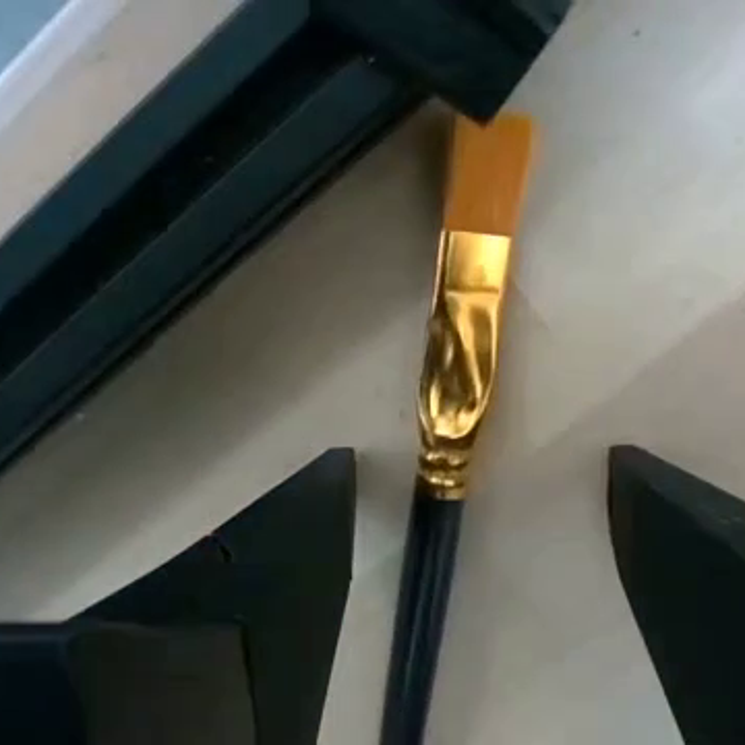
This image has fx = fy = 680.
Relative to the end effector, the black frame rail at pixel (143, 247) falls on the left.
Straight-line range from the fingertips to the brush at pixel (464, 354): 23 mm.
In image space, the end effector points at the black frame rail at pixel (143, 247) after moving up.
